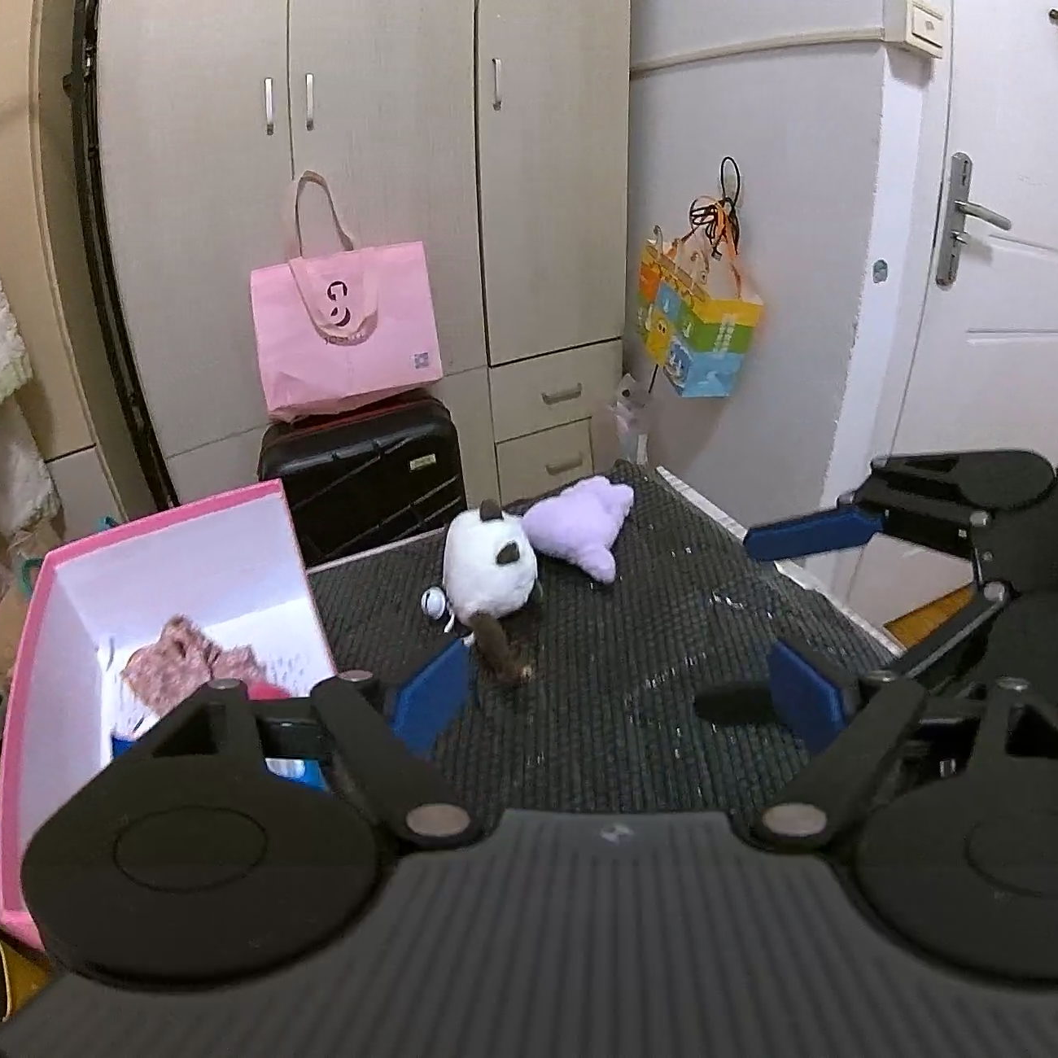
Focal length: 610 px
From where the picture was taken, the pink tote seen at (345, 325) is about 92.0 cm away.
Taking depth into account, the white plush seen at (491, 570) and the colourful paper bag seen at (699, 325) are 68.9 cm apart.
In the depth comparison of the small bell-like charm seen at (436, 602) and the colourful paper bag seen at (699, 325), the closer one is the small bell-like charm.
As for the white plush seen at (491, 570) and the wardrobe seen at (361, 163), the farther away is the wardrobe.
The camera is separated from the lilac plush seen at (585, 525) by 47.9 cm.
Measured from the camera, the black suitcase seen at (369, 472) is 95.8 cm away.
